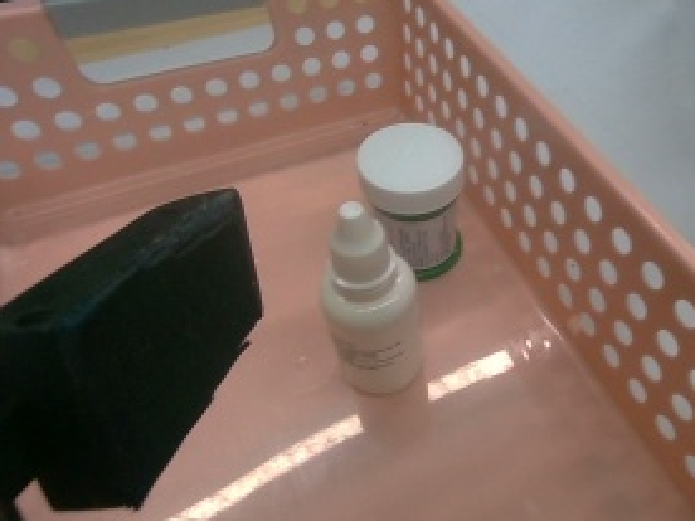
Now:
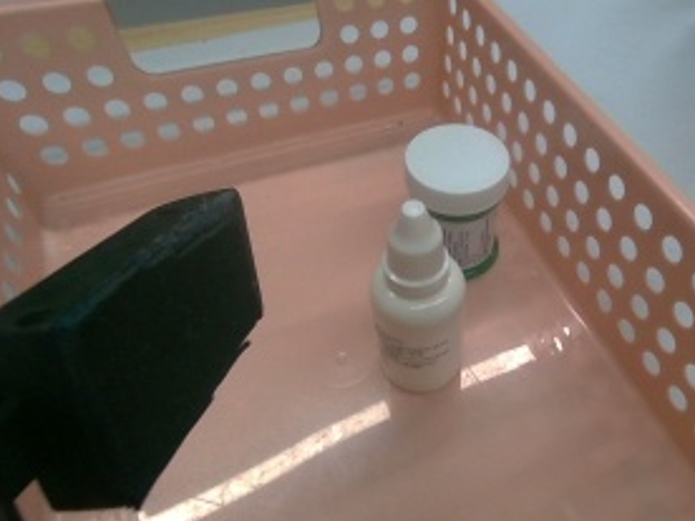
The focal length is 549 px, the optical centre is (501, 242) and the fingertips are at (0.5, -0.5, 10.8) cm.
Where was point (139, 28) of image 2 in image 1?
[86, 38]
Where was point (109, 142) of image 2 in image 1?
[62, 154]
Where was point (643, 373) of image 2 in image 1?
[604, 367]
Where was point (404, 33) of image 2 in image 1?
[361, 34]
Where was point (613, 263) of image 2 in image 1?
[569, 256]
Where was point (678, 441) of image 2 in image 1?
[640, 433]
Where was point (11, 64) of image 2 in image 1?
out of view
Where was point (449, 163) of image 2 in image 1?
[401, 163]
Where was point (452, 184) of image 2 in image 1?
[404, 184]
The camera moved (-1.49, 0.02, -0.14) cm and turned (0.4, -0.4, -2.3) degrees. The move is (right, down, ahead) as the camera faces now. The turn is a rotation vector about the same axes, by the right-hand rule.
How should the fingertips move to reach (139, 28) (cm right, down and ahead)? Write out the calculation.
In image 1: (86, 38)
Lens distortion: small
Without the rotation = (86, 38) rotated by (-0.4, 0.4, 2.3) degrees = (101, 27)
Parallax in x = 101 - 139 = -38 px
Pixels from centre = 101 - 501 = -400 px
Depth = (focal length × move right - pixels from centre × move ahead) / parallax = (549 × (-1.49) - (-400) × (-0.14)) / (-38) = (-818.01 - 56) / (-38) = -874.01 / (-38) = 23.0 cm
Right of the camera ≈ -15.4 cm
Down from the camera ≈ -9.1 cm
Offset = (right, down, depth) - fingertips = (-15.4, -9.1, 23.0) - (0.5, -0.5, 10.8) = (-15.9, -8.6, 12.2) cm
Between the fingers? no
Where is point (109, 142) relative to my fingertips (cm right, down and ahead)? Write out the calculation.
In image 1: (62, 154)
Lens distortion: small
Without the rotation = (62, 154) rotated by (-0.4, 0.4, 2.3) degrees = (73, 141)
Parallax in x = 73 - 109 = -36 px
Pixels from centre = 73 - 501 = -428 px
Depth = (focal length × move right - pixels from centre × move ahead) / parallax = (549 × (-1.49) - (-428) × (-0.14)) / (-36) = (-818.01 - 59.92) / (-36) = -877.93 / (-36) = 24.4 cm
Right of the camera ≈ -17.7 cm
Down from the camera ≈ -4.5 cm
Offset = (right, down, depth) - fingertips = (-17.7, -4.5, 24.4) - (0.5, -0.5, 10.8) = (-18.2, -4.0, 13.6) cm
Between the fingers? no
